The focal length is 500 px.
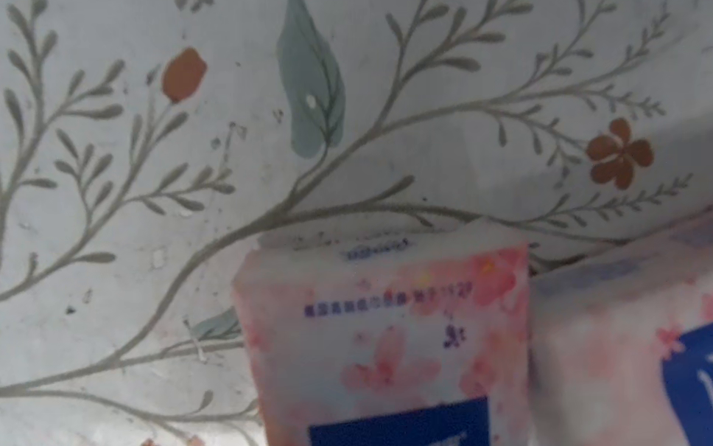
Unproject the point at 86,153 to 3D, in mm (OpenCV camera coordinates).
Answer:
(-55, -12, 110)

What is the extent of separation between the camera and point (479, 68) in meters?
0.111

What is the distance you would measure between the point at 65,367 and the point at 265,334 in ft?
0.194

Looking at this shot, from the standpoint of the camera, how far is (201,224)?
113 mm

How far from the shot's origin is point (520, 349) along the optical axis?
0.299ft

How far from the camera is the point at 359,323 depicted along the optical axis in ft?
0.290

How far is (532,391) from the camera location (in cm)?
9.9

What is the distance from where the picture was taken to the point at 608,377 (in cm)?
9.1

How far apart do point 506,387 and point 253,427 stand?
64 millimetres

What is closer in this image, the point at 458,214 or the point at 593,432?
the point at 593,432

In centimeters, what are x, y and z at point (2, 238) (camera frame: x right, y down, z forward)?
(-7.4, 0.4, 11.1)

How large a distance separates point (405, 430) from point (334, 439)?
0.014 meters

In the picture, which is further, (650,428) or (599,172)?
(599,172)

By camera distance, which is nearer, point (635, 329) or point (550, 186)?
point (635, 329)

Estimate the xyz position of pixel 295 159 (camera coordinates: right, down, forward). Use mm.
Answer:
(-13, -12, 112)

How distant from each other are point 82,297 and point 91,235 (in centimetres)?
1.3

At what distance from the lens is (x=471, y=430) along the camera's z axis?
9.2 cm

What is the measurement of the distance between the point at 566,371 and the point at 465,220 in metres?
0.040

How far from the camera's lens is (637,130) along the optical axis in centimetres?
11.4

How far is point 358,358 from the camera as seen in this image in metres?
0.089
